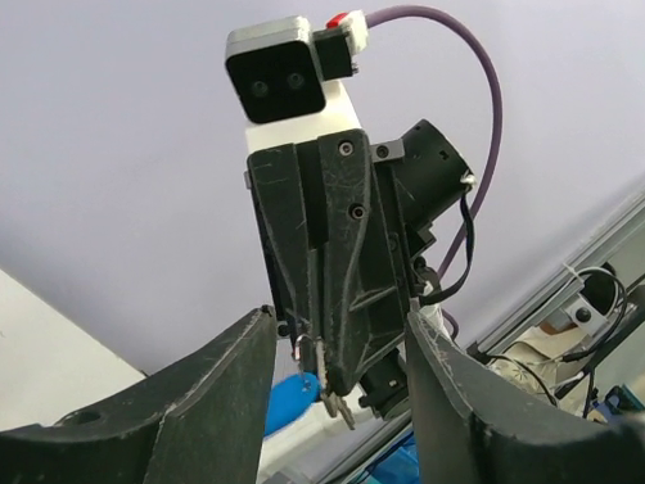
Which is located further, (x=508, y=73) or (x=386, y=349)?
(x=508, y=73)

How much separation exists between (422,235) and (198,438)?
0.920ft

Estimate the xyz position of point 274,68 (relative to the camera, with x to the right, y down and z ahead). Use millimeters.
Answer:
(-22, -81, 243)

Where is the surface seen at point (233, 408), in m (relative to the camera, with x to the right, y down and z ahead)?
(-0.018, 0.034, 0.102)

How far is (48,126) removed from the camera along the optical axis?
0.787m

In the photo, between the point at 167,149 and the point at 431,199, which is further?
the point at 167,149

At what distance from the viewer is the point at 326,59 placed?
0.825ft

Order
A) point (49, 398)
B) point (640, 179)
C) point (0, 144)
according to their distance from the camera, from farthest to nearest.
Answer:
1. point (0, 144)
2. point (640, 179)
3. point (49, 398)

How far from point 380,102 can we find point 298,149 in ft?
1.716

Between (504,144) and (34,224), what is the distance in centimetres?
74.3

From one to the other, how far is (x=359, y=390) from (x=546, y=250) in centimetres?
39.2

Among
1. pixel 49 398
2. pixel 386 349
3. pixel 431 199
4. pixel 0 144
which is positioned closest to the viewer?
pixel 386 349

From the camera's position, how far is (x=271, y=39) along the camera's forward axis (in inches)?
9.28

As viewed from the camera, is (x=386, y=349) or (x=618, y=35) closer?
(x=386, y=349)

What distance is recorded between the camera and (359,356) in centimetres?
20.0

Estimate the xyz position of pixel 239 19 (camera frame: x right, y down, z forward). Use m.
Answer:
(-0.115, -0.311, 0.726)

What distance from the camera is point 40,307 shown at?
78.7 centimetres

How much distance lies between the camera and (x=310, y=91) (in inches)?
9.98

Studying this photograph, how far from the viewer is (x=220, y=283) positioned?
832mm

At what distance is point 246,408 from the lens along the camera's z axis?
114mm

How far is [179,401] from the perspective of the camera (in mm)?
82

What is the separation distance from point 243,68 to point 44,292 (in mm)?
769
